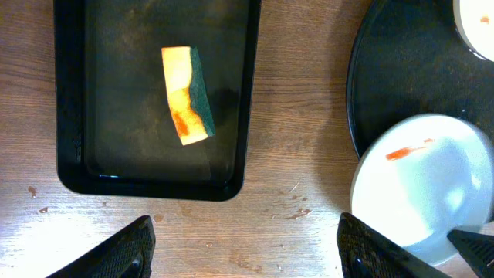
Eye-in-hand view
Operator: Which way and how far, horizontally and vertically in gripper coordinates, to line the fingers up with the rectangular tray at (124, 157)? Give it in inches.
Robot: 5.6 in to the left; 2.9 in down.
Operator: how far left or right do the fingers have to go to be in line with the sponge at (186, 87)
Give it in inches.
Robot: 2.3 in to the left.
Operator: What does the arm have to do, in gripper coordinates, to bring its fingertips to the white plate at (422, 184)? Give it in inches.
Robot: 9.0 in to the right; 4.8 in down; 7.6 in forward.
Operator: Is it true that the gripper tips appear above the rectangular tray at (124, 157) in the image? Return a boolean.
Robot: False.
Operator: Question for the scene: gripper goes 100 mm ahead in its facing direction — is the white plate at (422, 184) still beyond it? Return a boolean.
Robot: True
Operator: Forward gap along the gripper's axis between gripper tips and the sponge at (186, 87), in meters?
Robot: 0.167 m.
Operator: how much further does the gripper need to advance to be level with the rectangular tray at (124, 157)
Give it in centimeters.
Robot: 17.9 cm.
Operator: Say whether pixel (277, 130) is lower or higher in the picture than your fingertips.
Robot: Higher.
